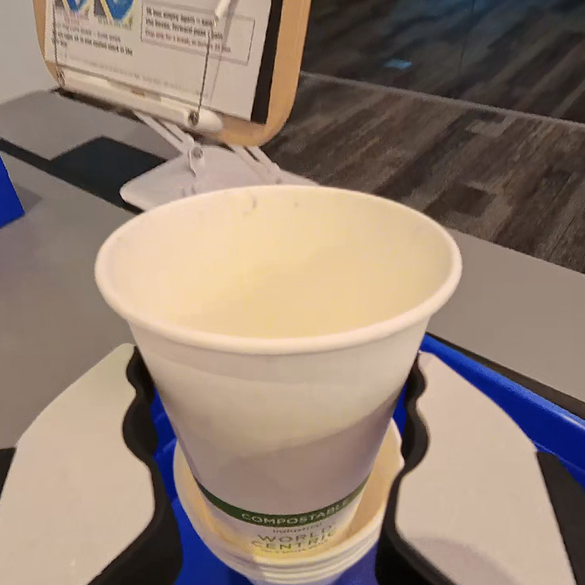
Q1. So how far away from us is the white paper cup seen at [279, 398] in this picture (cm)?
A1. 9.0 cm

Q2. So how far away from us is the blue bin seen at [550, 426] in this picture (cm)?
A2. 21.5 cm

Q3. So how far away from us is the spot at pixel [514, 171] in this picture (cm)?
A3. 210.0 cm

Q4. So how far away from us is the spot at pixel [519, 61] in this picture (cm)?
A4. 318.2 cm

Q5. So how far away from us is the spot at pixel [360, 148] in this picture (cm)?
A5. 236.1 cm

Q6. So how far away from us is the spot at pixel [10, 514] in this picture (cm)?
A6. 6.4 cm

